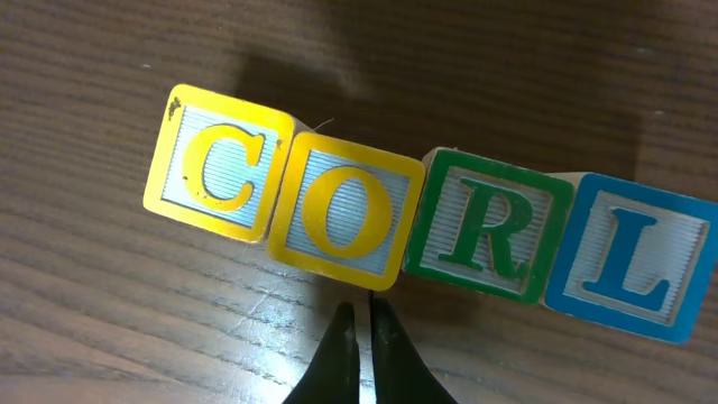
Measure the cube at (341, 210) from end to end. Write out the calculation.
Real span: about 2.9 cm
Edge pixels: (280, 193), (410, 229)
Span in the image = sqrt((410 - 280)^2 + (229 - 193)^2) = 135 px
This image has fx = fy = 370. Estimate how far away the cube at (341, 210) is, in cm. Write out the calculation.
Depth = focal length * real span / span in the image = 370 * 2.9 / 135 = 7.9 cm
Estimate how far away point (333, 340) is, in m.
0.076
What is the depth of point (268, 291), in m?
0.112
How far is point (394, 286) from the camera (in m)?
0.108
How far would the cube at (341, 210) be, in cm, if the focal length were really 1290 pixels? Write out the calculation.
Depth = focal length * real span / span in the image = 1290 * 2.9 / 135 = 27.7 cm
